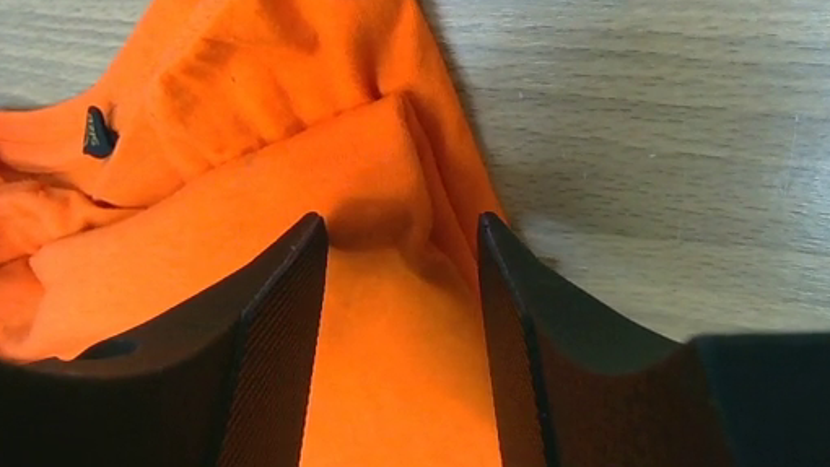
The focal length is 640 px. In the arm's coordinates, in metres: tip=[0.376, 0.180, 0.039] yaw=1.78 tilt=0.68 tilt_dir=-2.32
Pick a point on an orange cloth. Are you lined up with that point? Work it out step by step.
Orange cloth: at (277, 90)
Where the gripper would land if lowered vertically: (402, 222)
Gap right in the picture ~ -0.036 m
Gap up in the picture ~ 0.027 m
Picture right, in the arm's axes = (cos(yaw), sin(yaw)) = (cos(1.78), sin(1.78)) = (-0.208, 0.978)
Picture up, in the arm's axes = (-sin(yaw), cos(yaw)) = (-0.978, -0.208)
Move = gap right * picture right + gap up * picture up = -0.036 * (-0.208, 0.978) + 0.027 * (-0.978, -0.208) = (-0.019, -0.041) m
Goal = tip + move = (0.376, 0.180) + (-0.019, -0.041) = (0.357, 0.139) m
Distance to move = sqrt((-0.019)**2 + (-0.041)**2) = 0.045 m
Lined up (within 0.02 m)? 0.045 >= 0.02, so no
